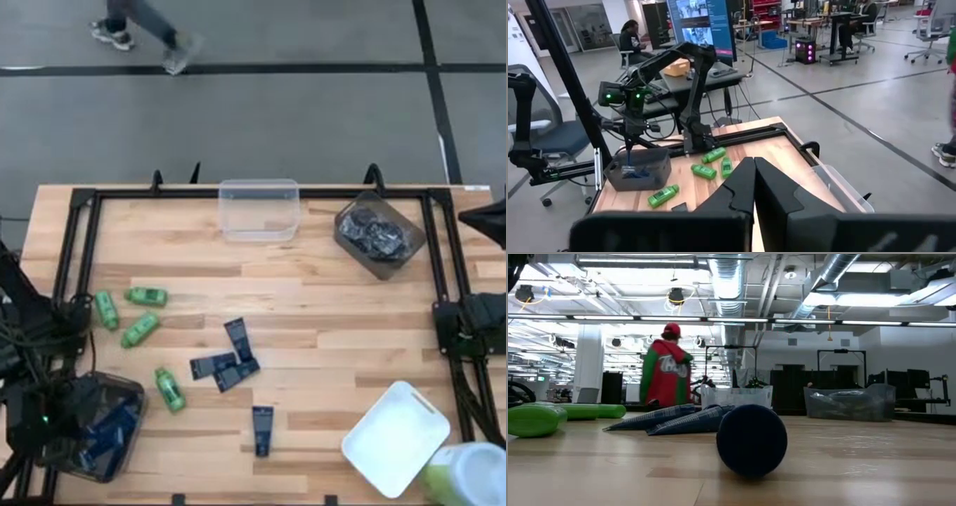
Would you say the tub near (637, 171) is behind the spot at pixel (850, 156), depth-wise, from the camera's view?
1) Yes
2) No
2
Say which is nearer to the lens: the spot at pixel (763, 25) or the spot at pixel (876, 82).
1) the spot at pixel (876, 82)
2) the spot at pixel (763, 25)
1
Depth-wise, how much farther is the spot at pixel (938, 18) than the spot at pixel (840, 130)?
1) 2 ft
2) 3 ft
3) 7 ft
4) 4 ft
2
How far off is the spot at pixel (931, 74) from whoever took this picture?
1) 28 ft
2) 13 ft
2
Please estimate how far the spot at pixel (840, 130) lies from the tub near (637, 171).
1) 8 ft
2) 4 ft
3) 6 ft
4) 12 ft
1
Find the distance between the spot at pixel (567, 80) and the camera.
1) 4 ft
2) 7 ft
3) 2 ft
3
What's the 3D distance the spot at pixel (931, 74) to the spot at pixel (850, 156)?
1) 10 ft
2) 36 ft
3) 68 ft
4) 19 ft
1
